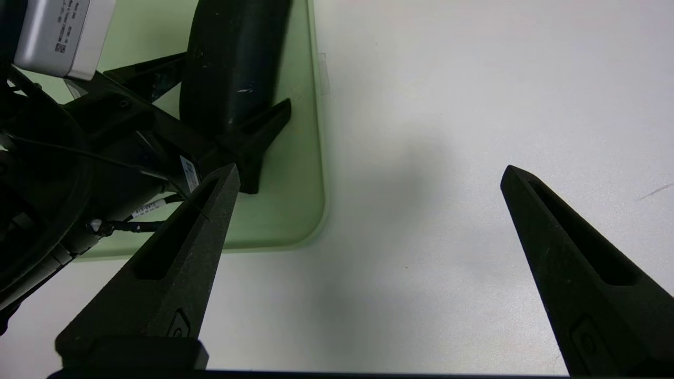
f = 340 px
The depth offset of the surface at (343, 182) relative to the surface at (11, 158) is 9.9 centimeters.
In this image, the surface at (268, 181) is behind the surface at (251, 80) by roughly 3.5 centimeters.
The camera's distance to the surface at (306, 153) comes out to 25.0 centimeters.
From where the picture was taken, the surface at (318, 297) is about 24.8 centimeters away.
Judging by eye, the surface at (504, 235) is 22.0 centimeters from the camera.
The distance separating the surface at (504, 235) and the surface at (251, 80) is roughly 19.2 centimeters.
